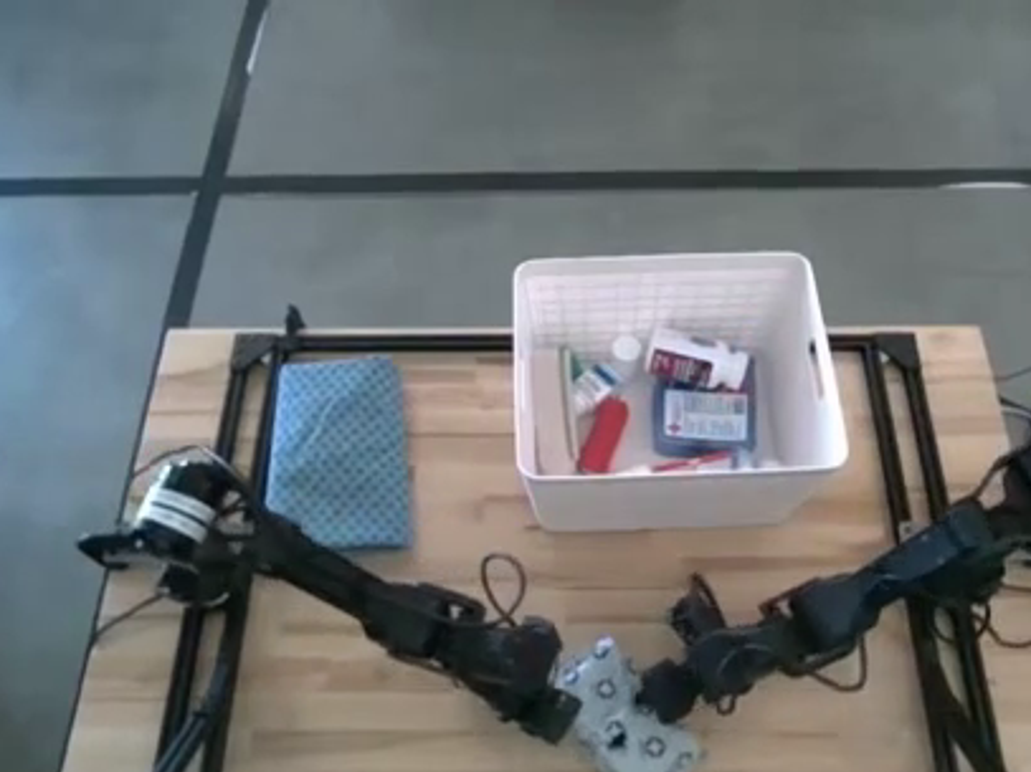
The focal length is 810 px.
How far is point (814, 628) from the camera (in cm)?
80.2
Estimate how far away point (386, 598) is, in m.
0.77
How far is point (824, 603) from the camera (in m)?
0.80
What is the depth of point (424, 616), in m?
0.79
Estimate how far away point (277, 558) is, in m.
0.69
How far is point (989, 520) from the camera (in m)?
0.68
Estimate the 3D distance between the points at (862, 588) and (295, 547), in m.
0.52
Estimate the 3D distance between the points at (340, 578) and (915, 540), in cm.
51.8
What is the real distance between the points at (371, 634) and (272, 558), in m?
0.15
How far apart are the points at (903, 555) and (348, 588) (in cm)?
50.6
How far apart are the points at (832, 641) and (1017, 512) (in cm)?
20.7
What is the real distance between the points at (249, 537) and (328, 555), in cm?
7.2
